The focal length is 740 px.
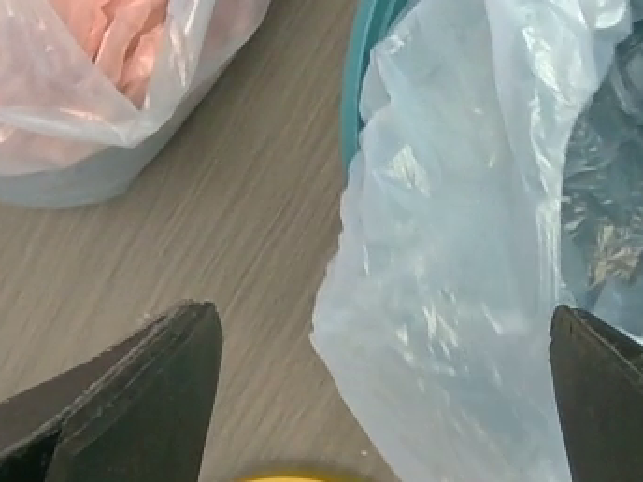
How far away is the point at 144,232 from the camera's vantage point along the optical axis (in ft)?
1.819

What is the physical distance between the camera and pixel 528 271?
0.160 m

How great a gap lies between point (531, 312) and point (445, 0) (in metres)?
0.090

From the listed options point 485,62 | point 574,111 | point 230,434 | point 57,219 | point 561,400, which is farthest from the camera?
point 57,219

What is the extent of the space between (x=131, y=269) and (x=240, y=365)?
110mm

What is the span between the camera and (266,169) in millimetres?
528

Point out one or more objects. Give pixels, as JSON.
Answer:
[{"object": "film", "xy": [455, 243]}]

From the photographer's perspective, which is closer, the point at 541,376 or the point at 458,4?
the point at 541,376

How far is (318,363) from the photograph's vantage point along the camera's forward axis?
0.502m

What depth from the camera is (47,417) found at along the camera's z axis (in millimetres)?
90

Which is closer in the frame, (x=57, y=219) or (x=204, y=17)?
(x=204, y=17)

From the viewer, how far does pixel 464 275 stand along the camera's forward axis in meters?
0.168

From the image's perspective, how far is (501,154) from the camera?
172 mm

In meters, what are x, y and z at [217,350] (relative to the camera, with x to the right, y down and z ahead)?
(-0.020, 0.022, 0.149)

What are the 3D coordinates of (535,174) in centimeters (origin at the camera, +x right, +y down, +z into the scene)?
(4.6, -1.4, 15.5)

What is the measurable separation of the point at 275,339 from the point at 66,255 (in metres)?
0.180

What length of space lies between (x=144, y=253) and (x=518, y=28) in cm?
43.2

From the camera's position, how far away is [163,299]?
0.544 m
